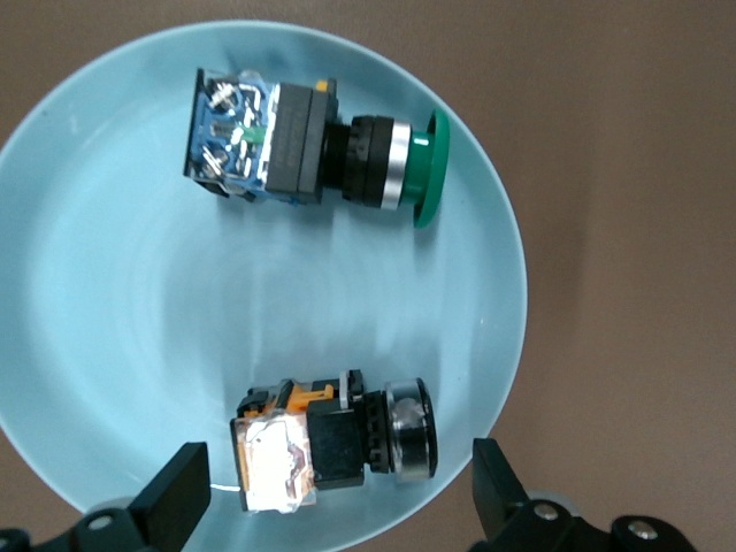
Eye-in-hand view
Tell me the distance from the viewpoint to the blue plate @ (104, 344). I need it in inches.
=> 6.4 in.
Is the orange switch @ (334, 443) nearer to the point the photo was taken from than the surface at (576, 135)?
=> Yes.
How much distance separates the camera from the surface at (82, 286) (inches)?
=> 6.3 in.
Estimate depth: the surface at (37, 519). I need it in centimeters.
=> 16.9 cm.
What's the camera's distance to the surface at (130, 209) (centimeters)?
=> 15.9 cm.
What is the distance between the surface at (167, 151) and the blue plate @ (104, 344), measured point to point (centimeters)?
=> 7.4 cm.
